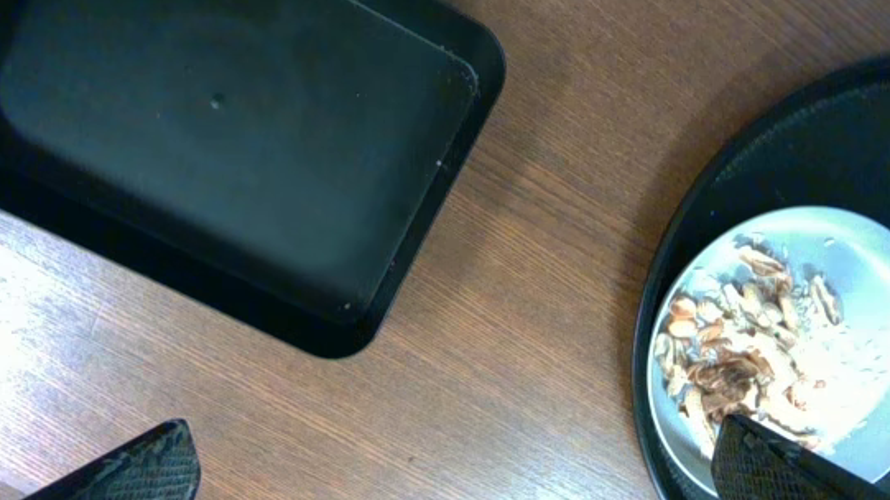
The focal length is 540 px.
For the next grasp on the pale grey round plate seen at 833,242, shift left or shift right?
right
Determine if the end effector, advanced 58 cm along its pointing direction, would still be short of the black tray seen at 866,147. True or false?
false
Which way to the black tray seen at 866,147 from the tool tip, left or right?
right
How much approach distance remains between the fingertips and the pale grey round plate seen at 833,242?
~0.224 m
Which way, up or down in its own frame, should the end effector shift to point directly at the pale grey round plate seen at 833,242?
down
